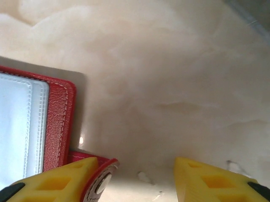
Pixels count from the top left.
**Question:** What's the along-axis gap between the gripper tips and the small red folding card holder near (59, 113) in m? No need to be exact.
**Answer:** 0.01 meters.

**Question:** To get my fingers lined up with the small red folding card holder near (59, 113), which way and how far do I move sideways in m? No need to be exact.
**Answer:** Left by 0.04 meters.

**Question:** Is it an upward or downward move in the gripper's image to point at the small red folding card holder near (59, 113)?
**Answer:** Up.

